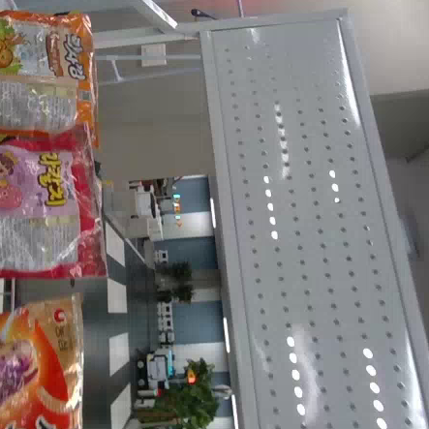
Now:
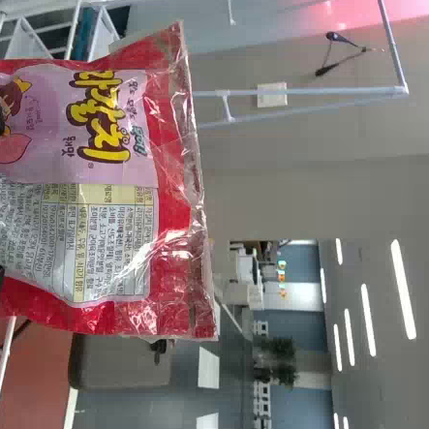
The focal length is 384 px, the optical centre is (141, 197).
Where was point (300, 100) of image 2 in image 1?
[176, 62]
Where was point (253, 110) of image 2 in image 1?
[138, 69]
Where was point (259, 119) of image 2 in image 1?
[143, 79]
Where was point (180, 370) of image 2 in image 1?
[92, 301]
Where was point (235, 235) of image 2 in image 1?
[131, 177]
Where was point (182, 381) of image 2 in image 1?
[94, 310]
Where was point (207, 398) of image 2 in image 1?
[118, 321]
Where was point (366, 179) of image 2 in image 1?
hidden
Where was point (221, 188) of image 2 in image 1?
[115, 138]
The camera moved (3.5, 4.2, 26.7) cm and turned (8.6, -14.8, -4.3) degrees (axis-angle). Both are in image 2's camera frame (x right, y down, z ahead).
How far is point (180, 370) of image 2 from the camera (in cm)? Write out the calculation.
Same point in image 1: (92, 301)
Lens distortion: small
With the camera's turn undone = (92, 301) rotated by (-8.6, 14.8, 4.3) degrees = (182, 365)
Shift in y = 365 - 370 = -5 px, too small to triangulate
Estimated depth ≈ 468.1 cm
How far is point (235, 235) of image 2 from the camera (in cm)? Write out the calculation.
Same point in image 1: (131, 177)
Lens distortion: small
With the camera's turn undone = (131, 177) rotated by (-8.6, 14.8, 4.3) degrees = (231, 238)
Shift in x = 231 - 235 = -4 px, too small to triangulate
Estimated depth ≈ 210.4 cm
